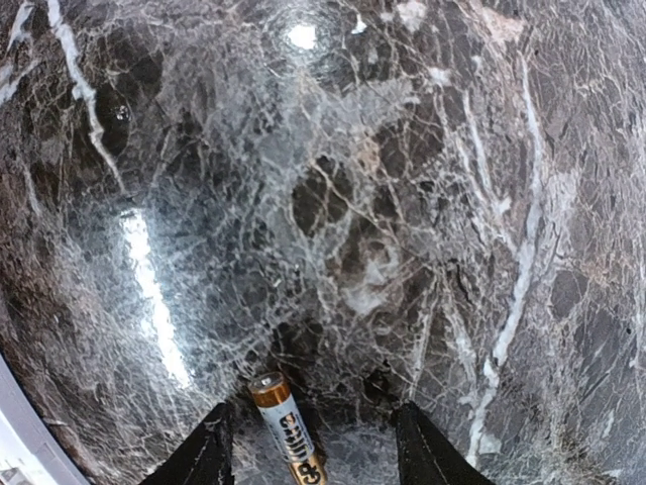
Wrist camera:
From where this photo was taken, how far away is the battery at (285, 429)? Approx. 8.6 centimeters.
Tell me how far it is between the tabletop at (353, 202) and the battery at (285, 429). Approx. 6.4 centimeters.
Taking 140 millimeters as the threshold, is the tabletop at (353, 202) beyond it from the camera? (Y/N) N.
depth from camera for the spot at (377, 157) Approx. 8.5 centimeters.
